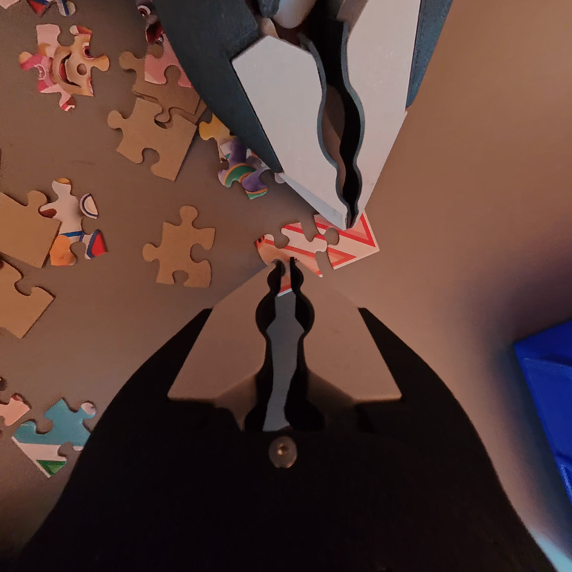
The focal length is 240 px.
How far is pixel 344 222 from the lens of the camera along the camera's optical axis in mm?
142

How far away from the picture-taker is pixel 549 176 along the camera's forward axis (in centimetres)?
16.5

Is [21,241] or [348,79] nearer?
[348,79]

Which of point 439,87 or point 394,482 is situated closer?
point 394,482

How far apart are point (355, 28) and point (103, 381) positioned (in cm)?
21.3

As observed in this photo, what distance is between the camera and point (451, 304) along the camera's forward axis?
0.16 metres

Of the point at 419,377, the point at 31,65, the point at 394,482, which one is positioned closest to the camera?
the point at 394,482

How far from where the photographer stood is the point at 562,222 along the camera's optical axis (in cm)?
16.6

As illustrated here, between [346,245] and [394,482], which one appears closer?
[394,482]

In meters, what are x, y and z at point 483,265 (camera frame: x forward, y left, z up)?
(0.164, -0.135, 0.014)

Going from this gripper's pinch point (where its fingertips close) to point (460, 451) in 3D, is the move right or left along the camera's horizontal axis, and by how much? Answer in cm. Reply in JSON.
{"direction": "right", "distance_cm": 3.8}

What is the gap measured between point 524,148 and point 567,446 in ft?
0.61

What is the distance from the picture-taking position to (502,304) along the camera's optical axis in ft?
0.54

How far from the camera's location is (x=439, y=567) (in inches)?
1.44

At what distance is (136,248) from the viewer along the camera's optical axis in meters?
0.15

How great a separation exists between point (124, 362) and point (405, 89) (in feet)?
0.67

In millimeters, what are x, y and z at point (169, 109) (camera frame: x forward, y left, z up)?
(151, 74, 111)

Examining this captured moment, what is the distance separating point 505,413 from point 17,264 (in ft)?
1.10

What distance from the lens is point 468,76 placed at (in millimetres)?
161

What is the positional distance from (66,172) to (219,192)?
94 mm

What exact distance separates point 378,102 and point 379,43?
0.02 m

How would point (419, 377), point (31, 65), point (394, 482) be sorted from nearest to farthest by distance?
1. point (394, 482)
2. point (419, 377)
3. point (31, 65)

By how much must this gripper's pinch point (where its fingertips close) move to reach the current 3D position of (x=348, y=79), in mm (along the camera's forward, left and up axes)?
(-67, -22, 59)

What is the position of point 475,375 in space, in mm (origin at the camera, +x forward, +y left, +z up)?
(166, -131, -62)

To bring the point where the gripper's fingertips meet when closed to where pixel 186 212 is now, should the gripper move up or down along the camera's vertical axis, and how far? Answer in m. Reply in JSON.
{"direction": "up", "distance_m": 0.032}

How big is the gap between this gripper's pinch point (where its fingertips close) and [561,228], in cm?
19.2

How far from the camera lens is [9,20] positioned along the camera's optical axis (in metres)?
0.14
